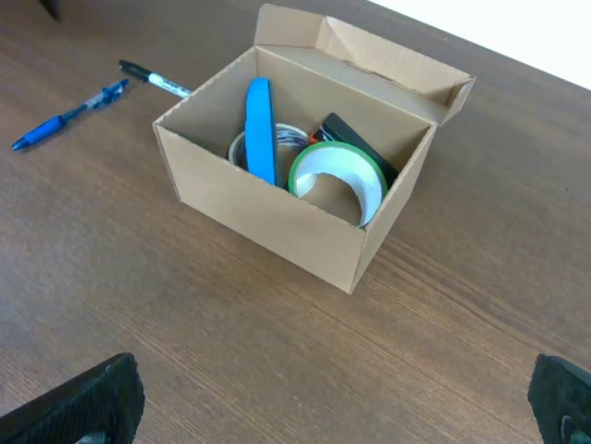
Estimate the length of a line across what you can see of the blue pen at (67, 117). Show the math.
Physical size ≈ 13.4 cm
Endpoints: (12, 147), (125, 86)
Size in pixels = sqrt((125 - 12)^2 + (147 - 86)^2) = 128 px
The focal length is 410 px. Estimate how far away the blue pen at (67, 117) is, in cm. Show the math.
Depth = focal length * physical size / size in pixels = 410 * 13.4 / 128 = 42.9 cm
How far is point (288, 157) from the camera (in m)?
0.436
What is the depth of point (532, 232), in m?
0.425
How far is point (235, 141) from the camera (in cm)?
41.7
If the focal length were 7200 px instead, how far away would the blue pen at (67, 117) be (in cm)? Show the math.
Depth = focal length * physical size / size in pixels = 7200 * 13.4 / 128 = 753.8 cm
